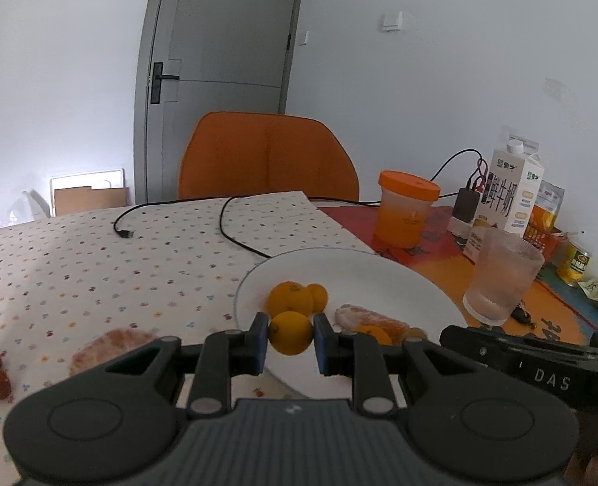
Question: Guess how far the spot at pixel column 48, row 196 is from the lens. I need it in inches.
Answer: 46.5 inches, roughly.

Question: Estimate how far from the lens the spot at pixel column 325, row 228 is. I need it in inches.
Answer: 18.4 inches or so.

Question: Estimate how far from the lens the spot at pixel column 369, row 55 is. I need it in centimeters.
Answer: Looks like 100.2 centimeters.

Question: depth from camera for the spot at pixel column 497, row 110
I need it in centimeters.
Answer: Maybe 62.3 centimeters.

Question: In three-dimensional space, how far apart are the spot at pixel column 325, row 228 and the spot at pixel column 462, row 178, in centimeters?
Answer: Looks like 57.1 centimeters.

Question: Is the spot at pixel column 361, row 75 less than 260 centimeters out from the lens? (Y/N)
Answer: Y

